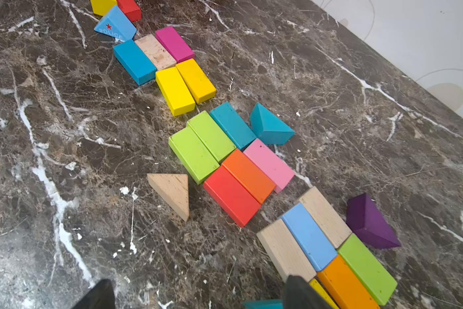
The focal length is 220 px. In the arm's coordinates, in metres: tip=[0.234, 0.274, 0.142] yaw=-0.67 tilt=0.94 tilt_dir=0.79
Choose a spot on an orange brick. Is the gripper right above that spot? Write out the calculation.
Orange brick: pixel (347, 291)
Going straight down, the gripper lands at: (179, 285)
Gap right in the picture ≈ 0.164 m
Gap up in the picture ≈ -0.003 m
Picture right, in the arm's axes = (cos(yaw), sin(yaw)) = (cos(-0.67), sin(-0.67)) = (0.784, -0.621)
Picture up, in the arm's axes = (-sin(yaw), cos(yaw)) = (0.621, 0.784)
Move = gap right * picture right + gap up * picture up = 0.164 * (0.784, -0.621) + (-0.003) * (0.621, 0.784) = (0.127, -0.104) m
Goal = tip + move = (0.234, 0.274) + (0.127, -0.104) = (0.361, 0.170) m
Distance to move = sqrt(0.127^2 + (-0.104)^2) = 0.164 m
Lined up (within 0.02 m)? 0.164 >= 0.02, so no
